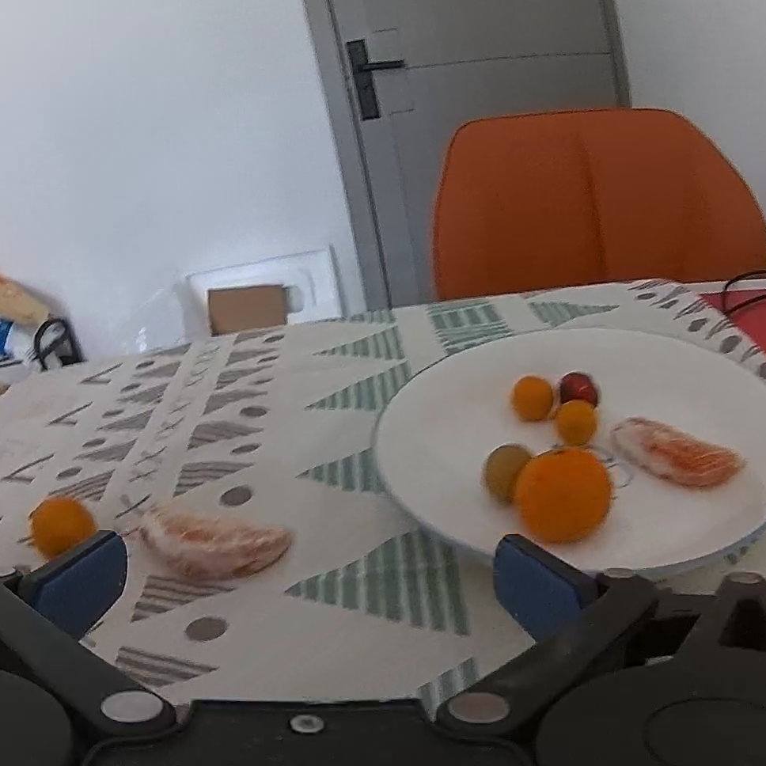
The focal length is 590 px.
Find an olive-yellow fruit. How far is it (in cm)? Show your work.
Position in the image: (505, 472)
Endpoints: (491, 496), (516, 444)
Size in the image = √((516 - 491)² + (496 - 444)²) = 58 px
Actual size ≈ 2.6 cm
Distance = focal length × actual size / size in the image = 590 × 2.6 / 58 = 26.4 cm
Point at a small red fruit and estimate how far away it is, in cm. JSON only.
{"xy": [578, 388], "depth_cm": 29.3}
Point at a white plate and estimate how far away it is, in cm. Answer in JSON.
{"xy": [416, 428], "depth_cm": 29.1}
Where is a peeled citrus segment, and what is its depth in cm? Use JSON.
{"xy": [677, 461], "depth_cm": 23.0}
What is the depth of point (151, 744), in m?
0.051
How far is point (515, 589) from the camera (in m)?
0.110
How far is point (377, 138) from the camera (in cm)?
152.6
